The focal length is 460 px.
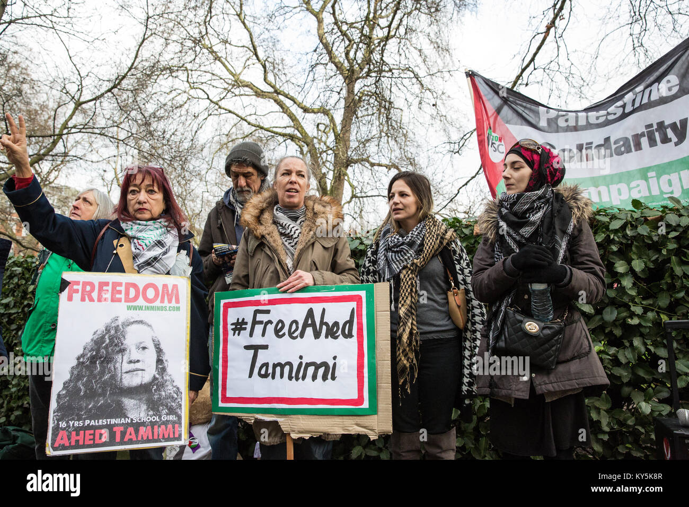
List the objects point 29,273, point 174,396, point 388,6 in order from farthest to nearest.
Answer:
point 388,6
point 29,273
point 174,396

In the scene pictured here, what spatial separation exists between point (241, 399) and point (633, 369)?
2671 millimetres

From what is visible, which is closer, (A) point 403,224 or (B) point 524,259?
(B) point 524,259

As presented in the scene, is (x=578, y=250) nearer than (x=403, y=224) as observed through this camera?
Yes

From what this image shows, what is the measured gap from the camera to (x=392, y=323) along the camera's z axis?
116 inches

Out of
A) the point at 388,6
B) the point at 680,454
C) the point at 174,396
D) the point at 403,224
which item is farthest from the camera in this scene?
the point at 388,6

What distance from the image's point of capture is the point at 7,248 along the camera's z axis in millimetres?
2639

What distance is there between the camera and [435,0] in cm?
884

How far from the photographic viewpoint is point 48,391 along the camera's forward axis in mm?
3303

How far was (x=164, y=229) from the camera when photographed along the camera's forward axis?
109 inches

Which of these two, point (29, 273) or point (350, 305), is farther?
point (29, 273)

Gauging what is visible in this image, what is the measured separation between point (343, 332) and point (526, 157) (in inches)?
58.4

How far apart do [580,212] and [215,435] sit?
296cm

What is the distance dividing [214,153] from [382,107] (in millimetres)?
5875

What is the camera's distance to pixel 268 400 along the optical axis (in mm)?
2541

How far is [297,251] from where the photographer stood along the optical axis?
2.86 meters

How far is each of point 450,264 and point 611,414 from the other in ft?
5.25

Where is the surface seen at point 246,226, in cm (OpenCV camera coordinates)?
(-63, -17, 298)

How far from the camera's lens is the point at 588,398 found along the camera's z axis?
3258 millimetres

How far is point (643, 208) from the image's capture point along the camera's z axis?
11.3 ft

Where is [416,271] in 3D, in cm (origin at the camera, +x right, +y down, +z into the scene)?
(45, 11, 292)

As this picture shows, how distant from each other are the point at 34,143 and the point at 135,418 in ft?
32.6

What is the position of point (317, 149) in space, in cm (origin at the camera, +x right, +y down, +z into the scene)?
(-64, -249, 1120)
